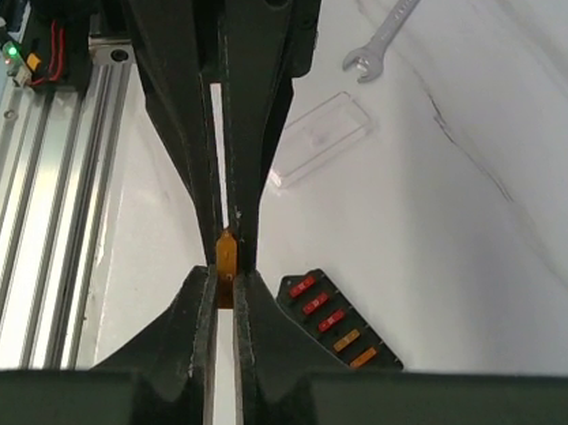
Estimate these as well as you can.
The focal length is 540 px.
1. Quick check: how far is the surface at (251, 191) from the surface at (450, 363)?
30 centimetres
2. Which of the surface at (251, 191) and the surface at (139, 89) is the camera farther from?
the surface at (139, 89)
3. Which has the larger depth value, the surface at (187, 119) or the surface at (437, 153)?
the surface at (437, 153)
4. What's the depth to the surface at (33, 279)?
41 centimetres
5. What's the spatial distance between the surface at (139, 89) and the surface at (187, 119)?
37 centimetres
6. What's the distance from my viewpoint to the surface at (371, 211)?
44 centimetres
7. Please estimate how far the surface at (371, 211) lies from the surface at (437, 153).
8 centimetres
